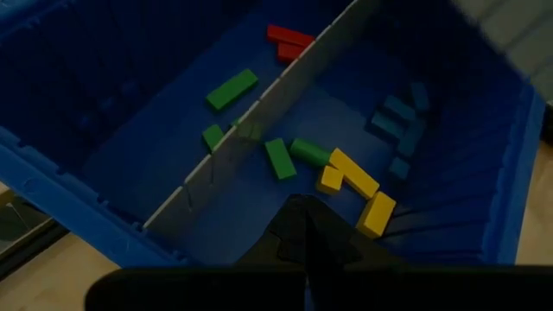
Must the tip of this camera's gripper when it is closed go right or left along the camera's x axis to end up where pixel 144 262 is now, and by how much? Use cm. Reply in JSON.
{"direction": "left", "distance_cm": 8.7}

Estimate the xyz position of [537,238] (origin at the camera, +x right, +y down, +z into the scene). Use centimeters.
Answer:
(44.2, 13.8, 47.3)

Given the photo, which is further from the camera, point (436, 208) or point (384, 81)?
point (384, 81)

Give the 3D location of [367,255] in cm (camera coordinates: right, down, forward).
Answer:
(1.9, 2.1, 6.1)

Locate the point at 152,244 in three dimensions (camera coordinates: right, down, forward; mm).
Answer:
(-75, 52, 166)

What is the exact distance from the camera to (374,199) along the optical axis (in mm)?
409

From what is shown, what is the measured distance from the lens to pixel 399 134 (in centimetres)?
46.9

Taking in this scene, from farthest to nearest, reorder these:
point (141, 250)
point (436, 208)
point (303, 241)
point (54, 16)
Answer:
point (436, 208) → point (54, 16) → point (141, 250) → point (303, 241)

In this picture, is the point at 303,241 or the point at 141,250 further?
the point at 141,250

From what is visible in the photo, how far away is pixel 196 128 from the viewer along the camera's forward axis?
41.5 cm

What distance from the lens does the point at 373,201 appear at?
406 mm

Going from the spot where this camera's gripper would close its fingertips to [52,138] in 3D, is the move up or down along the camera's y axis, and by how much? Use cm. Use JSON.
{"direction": "up", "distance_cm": 4.0}

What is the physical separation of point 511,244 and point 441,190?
0.11 meters

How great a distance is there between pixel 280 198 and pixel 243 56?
0.828 ft

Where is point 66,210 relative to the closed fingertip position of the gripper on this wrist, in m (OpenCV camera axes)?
(-0.134, 0.012, 0.053)

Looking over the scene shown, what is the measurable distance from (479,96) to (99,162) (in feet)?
1.73

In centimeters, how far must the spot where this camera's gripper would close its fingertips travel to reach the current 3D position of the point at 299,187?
30.9

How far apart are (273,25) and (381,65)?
0.22 m

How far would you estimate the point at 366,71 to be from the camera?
526 millimetres

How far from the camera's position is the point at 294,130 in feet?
1.48

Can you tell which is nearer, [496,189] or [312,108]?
[496,189]

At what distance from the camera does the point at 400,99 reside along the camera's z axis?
50.5 cm

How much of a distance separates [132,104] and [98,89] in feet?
0.24

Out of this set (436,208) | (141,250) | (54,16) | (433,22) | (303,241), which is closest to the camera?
(303,241)

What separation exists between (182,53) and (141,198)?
0.714 ft

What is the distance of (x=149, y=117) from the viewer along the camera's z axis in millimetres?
405

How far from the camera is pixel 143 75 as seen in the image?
1.201 ft
